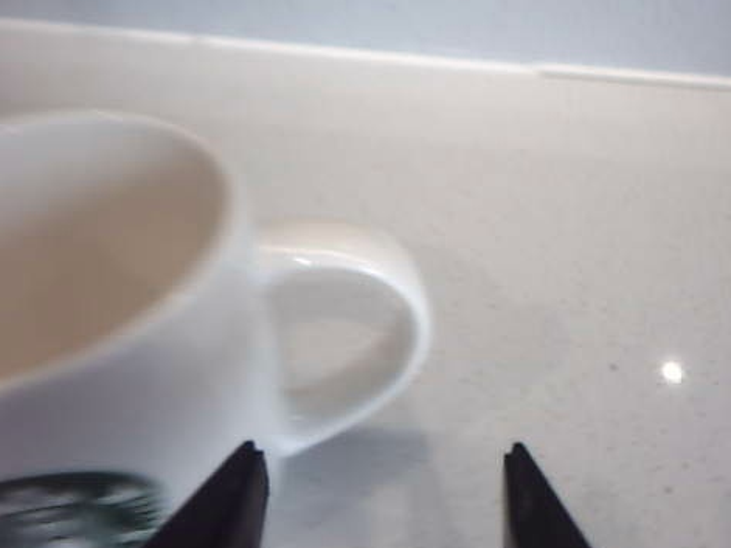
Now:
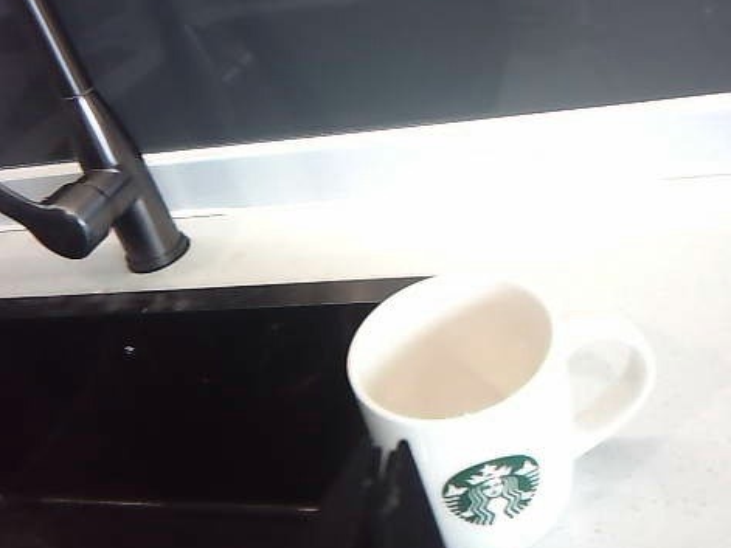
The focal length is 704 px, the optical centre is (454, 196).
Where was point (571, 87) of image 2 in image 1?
out of view
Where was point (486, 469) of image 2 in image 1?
[28, 493]
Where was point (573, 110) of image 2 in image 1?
out of view
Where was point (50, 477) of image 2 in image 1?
out of view
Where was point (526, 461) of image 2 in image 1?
[122, 483]
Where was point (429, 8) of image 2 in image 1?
out of view
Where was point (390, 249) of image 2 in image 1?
[150, 101]
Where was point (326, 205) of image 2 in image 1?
[89, 33]
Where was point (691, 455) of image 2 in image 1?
[476, 472]
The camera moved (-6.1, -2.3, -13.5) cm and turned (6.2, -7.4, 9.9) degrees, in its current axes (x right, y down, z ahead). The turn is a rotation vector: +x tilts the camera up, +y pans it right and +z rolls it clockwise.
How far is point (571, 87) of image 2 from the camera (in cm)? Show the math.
Match in image 1: out of view, so can't triangulate
Estimated depth ≈ 50.4 cm
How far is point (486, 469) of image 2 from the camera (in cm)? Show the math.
Match in image 1: (28, 493)
Lens distortion: small
With the camera's turn undone = (28, 493) rotated by (-6.2, 7.4, -9.9) degrees = (185, 627)
Disparity in x = 185 − 486 = -301 px
Pixels from centre = 185 − 454 = -269 px
Depth = (focal length × move right − pixels from centre × move ahead) / disparity = (704 × (-6.1) − (-269) × (-13.5)) / (-301) = (-4294.4 − 3631.5) / (-301) = -7925.9 / (-301) = 26.3 cm
